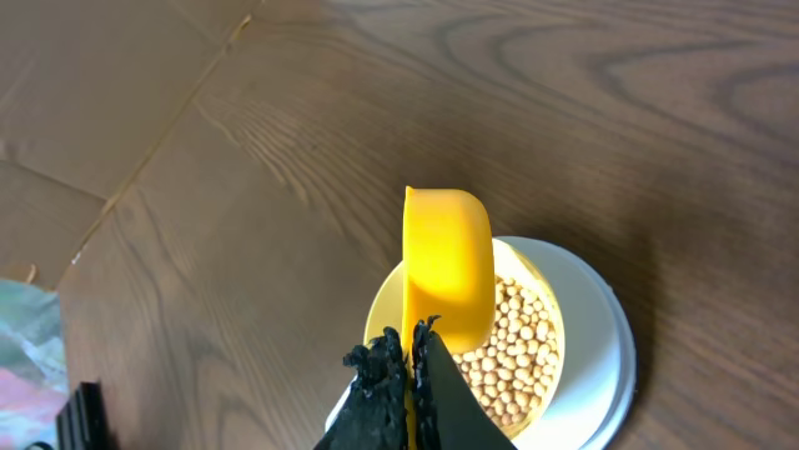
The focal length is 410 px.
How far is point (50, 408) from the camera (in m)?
0.92
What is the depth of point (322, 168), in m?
0.48
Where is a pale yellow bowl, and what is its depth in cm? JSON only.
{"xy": [514, 268], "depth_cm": 23.9}
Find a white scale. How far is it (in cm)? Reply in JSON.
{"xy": [578, 424], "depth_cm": 21.4}
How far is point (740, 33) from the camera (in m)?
0.29
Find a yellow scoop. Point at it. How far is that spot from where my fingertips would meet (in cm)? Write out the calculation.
Where the fingertips would meet: at (394, 371), depth: about 9.5 cm
Yellow scoop: at (447, 256), depth: about 12.9 cm
Ahead = object depth - fingertip depth = 12.9 - 9.5 = 3.4 cm
Right of the fingertips: about 1.7 cm
Down from the fingertips: about -2.4 cm
Distance = sqrt(ahead^2 + right^2 + down^2) = sqrt(3.4^2 + 1.7^2 + (-2.4)^2) = 4.5 cm
